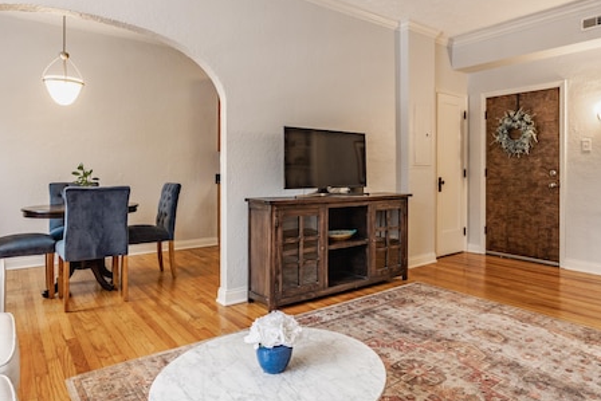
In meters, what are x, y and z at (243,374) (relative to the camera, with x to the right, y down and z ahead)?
(-0.19, 0.60, 1.51)

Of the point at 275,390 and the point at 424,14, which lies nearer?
the point at 275,390

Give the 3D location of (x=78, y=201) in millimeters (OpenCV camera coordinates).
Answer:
(-1666, -5, 3377)

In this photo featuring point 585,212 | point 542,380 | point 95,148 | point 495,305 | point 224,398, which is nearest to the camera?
point 224,398

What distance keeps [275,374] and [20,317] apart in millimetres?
2725

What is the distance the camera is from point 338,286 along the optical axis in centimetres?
368

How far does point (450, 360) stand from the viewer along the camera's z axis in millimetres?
2352

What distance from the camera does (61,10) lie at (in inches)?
108

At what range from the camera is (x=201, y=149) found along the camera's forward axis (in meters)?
5.91

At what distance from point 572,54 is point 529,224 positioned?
1.99 meters

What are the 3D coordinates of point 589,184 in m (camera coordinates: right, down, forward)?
(3.10, -0.17, 4.05)

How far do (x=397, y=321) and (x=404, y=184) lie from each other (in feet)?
6.44

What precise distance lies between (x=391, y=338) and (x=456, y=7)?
3302mm

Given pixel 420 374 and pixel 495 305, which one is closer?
pixel 420 374

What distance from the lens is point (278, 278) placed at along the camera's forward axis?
331 cm

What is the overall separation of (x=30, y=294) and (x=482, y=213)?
4874mm

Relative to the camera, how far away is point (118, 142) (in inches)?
209

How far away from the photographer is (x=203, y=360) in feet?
5.34

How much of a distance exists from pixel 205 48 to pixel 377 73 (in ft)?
6.38

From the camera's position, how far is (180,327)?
3055 millimetres

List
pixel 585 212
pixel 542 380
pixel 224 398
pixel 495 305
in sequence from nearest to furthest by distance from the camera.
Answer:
pixel 224 398 < pixel 542 380 < pixel 495 305 < pixel 585 212

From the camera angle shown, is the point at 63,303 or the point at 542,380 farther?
the point at 63,303

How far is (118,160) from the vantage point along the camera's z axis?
17.5 ft
